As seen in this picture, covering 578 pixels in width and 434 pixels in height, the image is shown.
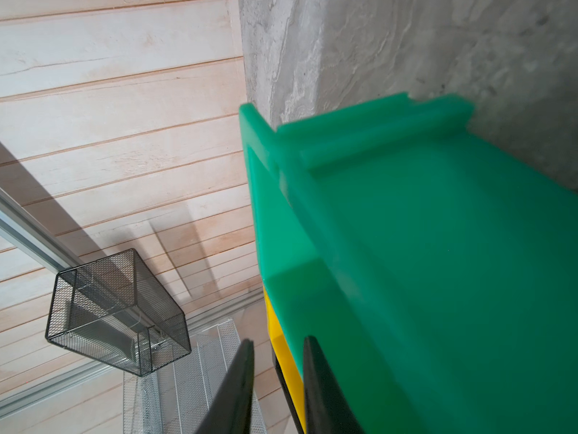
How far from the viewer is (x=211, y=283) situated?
711 mm

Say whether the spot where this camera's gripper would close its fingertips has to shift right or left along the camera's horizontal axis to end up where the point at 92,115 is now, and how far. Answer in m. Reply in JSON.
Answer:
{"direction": "left", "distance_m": 0.262}

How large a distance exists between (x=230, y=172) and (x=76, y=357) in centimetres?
68.8

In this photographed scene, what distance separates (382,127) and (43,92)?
40.2 centimetres

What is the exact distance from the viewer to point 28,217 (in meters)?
0.349

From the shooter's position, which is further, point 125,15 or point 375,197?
point 125,15

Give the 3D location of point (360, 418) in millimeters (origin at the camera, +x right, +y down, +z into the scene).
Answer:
(17, 46, 60)

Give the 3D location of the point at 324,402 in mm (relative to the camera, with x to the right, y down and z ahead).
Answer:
(9, 43, 62)

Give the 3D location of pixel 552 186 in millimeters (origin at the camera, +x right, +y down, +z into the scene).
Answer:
(76, -8, 73)

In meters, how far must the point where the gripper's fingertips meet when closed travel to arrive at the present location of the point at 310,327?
0.056

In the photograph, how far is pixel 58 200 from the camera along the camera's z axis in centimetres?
37.3

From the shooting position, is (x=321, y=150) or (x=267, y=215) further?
(x=267, y=215)

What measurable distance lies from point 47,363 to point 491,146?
3.208 feet

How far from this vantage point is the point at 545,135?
0.245ft

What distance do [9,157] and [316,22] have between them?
1.399 feet

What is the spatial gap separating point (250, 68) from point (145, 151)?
0.686 ft

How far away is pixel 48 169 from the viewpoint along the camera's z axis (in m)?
0.337

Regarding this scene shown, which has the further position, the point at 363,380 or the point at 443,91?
the point at 363,380

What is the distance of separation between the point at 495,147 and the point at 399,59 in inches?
2.15

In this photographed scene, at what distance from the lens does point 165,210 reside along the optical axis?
0.467 meters

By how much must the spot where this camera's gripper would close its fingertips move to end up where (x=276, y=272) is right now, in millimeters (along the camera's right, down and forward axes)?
(-5, -14, 69)

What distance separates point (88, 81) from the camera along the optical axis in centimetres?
28.7

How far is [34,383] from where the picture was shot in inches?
25.82

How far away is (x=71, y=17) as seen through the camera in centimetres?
24.3

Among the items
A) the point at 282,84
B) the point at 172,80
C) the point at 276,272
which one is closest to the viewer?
the point at 276,272

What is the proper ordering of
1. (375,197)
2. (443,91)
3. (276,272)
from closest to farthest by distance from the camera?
(375,197), (443,91), (276,272)

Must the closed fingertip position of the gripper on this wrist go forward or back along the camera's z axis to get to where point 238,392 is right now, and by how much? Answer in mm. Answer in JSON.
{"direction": "back", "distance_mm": 29}
